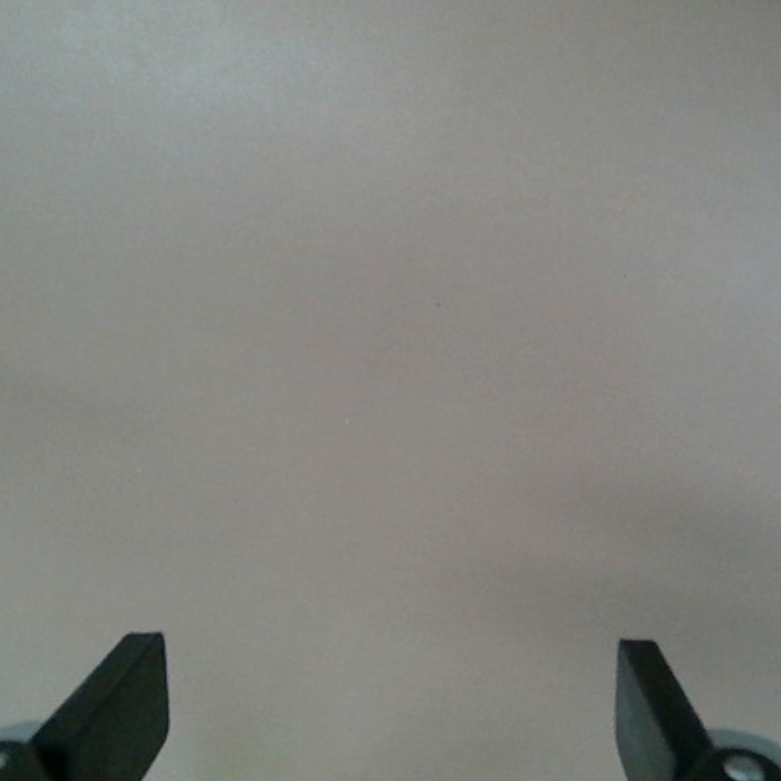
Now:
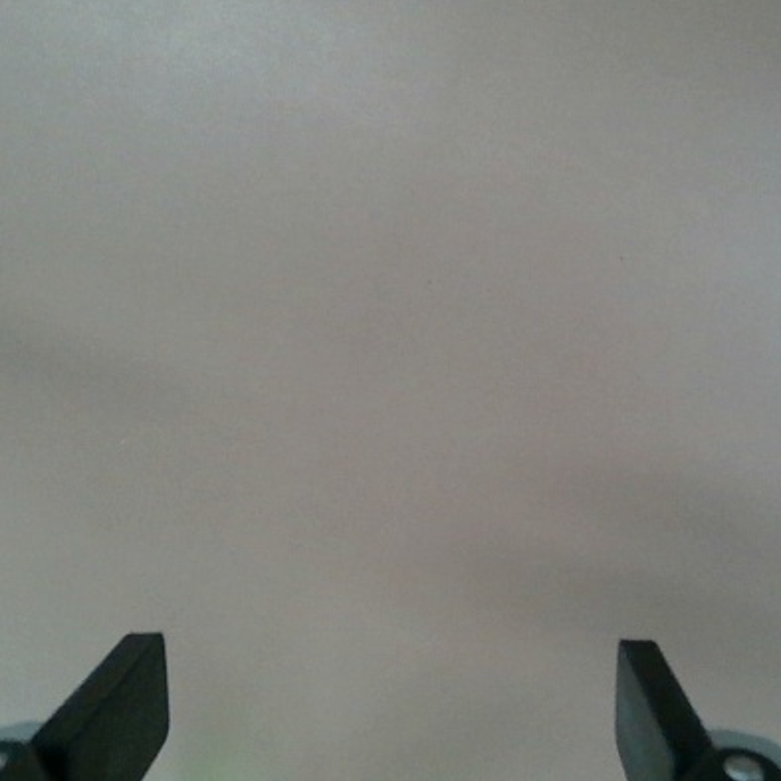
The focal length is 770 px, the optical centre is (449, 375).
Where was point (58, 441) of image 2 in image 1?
[75, 470]
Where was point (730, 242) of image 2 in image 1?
[729, 257]
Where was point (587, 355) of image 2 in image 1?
[593, 371]
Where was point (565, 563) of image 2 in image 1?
[578, 577]
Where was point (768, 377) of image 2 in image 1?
[770, 388]
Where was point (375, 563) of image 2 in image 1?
[390, 582]
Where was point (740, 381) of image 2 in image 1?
[743, 392]
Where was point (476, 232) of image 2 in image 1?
[481, 255]
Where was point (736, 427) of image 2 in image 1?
[741, 437]
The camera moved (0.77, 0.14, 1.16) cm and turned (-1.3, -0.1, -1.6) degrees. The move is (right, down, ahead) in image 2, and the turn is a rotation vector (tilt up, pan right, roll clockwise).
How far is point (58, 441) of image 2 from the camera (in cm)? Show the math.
In image 1: (75, 470)
Lens distortion: small
With the camera's turn undone = (75, 470) rotated by (1.3, 0.1, 1.6) degrees = (75, 442)
Shift in x = 75 − 58 = 17 px
Pixels from centre = 75 − 449 = -374 px
Depth = (focal length × move right − pixels from centre × move ahead) ÷ shift = (770 × 0.77 − (-374) × 1.16) ÷ 17 = (592.9 − (-433.84)) ÷ 17 = 1026.74 ÷ 17 = 60.4 cm
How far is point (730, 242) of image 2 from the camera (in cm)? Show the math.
In image 1: (729, 257)
Lens distortion: small
With the camera's turn undone = (729, 257) rotated by (1.3, 0.1, 1.6) degrees = (735, 247)
Shift in x = 735 − 730 = 5 px, too small to triangulate
Estimated depth ≈ 55.2 cm
